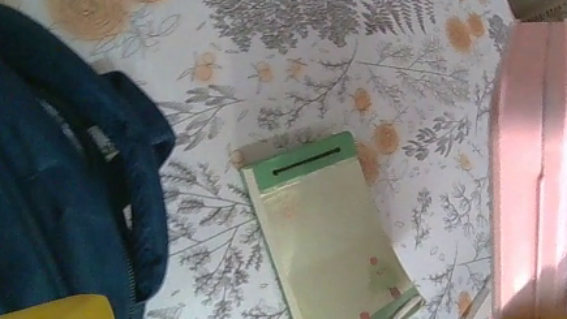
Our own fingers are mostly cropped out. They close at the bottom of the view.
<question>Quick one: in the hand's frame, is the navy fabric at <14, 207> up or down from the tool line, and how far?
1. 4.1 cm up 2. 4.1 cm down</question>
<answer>2. 4.1 cm down</answer>
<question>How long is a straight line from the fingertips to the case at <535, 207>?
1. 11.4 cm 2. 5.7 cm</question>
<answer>1. 11.4 cm</answer>
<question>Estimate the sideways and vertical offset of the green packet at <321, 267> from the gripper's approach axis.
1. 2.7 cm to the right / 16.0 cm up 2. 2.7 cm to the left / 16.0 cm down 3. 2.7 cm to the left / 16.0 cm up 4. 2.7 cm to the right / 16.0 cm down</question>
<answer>2. 2.7 cm to the left / 16.0 cm down</answer>
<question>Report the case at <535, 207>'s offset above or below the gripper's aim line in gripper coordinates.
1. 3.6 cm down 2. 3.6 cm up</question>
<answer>1. 3.6 cm down</answer>
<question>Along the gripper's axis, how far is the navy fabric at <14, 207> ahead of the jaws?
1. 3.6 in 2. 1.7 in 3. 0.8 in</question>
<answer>1. 3.6 in</answer>
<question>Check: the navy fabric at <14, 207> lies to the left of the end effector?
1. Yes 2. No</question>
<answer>1. Yes</answer>
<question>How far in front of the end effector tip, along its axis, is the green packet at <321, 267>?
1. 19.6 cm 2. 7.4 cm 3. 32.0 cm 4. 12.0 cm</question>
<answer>1. 19.6 cm</answer>
